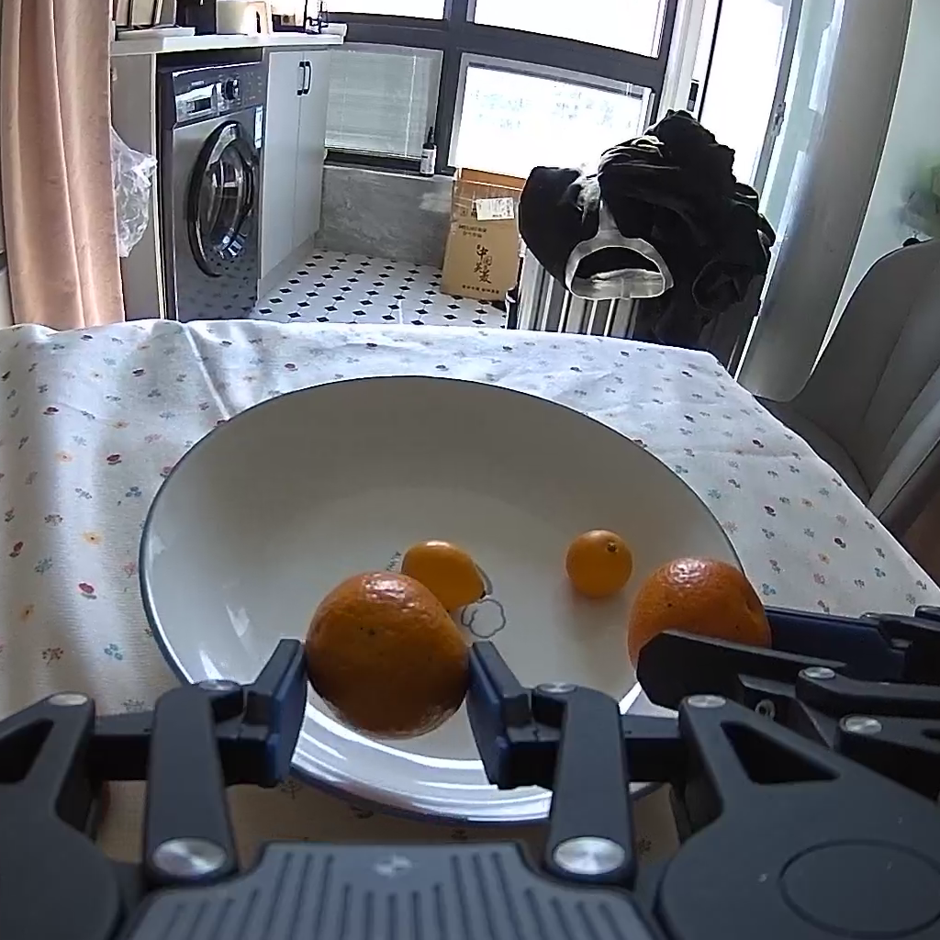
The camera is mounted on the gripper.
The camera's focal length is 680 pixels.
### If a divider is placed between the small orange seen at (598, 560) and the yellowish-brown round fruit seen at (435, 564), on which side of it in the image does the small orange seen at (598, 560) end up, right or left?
Right.

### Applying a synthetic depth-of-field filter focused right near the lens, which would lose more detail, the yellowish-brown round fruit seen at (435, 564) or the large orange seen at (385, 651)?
The yellowish-brown round fruit.

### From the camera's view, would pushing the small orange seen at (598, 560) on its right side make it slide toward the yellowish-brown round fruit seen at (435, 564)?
Yes.

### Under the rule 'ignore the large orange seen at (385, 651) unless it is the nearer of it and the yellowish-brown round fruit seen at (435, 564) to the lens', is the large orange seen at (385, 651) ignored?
No.

